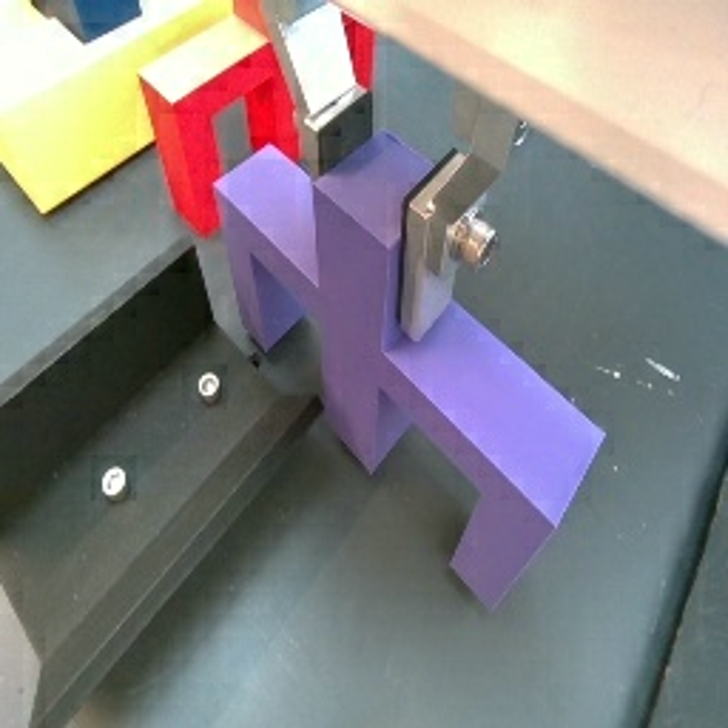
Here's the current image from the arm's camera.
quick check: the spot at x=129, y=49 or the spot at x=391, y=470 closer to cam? spot at x=391, y=470
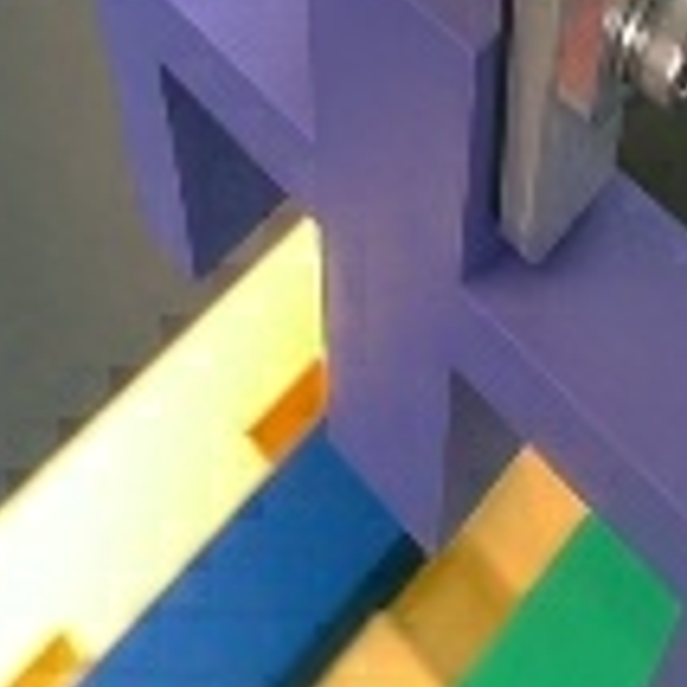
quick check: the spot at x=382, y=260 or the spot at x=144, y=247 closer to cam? spot at x=382, y=260
